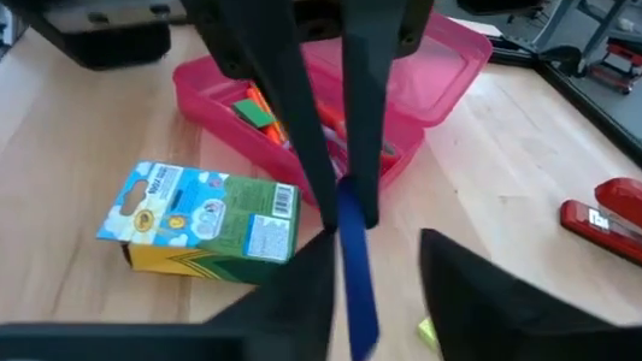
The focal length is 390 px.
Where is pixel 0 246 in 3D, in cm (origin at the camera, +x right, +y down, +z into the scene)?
(-19.5, 4.0, 24.5)

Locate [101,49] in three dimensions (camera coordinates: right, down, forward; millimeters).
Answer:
(-80, -48, 144)

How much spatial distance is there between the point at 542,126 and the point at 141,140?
0.482m

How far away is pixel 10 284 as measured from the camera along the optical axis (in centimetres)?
23.0

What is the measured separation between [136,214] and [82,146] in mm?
114

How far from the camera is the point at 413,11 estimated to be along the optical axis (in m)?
0.122

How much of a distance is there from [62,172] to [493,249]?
34.6cm

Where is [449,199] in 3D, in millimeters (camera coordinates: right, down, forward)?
(122, 17, 362)

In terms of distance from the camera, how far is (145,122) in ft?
1.163

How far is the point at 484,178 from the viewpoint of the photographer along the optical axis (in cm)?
39.7

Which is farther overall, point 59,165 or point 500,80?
point 500,80

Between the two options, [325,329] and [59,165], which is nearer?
[325,329]

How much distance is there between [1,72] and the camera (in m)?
0.363

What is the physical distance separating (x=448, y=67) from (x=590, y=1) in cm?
335.4

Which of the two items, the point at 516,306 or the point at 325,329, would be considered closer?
the point at 516,306

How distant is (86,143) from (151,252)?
14.0 cm

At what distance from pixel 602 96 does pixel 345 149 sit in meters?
3.233

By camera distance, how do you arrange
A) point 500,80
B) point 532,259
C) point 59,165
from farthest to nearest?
1. point 500,80
2. point 532,259
3. point 59,165

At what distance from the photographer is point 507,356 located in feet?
0.196

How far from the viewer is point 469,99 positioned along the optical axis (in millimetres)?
520

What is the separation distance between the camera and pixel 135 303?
23.5 centimetres

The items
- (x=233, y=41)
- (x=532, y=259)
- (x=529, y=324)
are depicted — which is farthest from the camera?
(x=532, y=259)

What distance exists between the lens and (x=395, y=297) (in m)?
0.273
